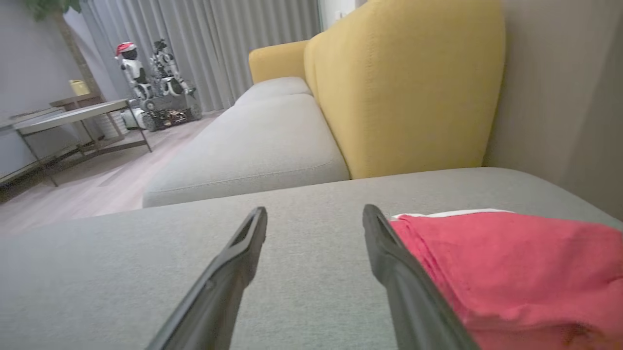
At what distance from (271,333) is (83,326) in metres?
0.20

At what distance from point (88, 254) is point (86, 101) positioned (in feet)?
10.13

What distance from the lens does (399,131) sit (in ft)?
1.67

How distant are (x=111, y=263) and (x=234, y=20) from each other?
146.01 inches

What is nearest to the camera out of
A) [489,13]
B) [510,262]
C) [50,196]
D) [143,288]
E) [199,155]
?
[510,262]

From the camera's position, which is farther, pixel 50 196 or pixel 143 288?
pixel 50 196

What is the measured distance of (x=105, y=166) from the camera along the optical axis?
197.9 cm

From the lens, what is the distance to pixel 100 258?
12.92 inches

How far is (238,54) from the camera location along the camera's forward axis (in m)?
3.26

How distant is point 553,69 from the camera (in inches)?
15.22

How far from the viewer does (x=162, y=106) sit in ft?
9.65

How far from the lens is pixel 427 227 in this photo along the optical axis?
220mm

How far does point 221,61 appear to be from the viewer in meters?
3.28

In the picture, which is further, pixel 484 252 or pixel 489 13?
pixel 489 13

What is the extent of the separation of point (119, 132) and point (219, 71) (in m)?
1.51

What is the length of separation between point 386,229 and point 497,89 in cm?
56.7

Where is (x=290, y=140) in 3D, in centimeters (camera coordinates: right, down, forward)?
(-6.3, -16.3, 71.4)

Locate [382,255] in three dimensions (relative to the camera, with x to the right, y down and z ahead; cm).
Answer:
(2.5, 2.1, 8.3)

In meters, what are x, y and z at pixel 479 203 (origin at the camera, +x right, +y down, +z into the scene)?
(0.230, 0.012, 0.325)

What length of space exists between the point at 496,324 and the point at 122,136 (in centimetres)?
364.1

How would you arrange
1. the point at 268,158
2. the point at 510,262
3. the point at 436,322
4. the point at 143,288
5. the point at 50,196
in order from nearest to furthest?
the point at 436,322 → the point at 510,262 → the point at 143,288 → the point at 268,158 → the point at 50,196

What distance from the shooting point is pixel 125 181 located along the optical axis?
162.1cm

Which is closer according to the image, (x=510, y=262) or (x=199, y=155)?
(x=510, y=262)
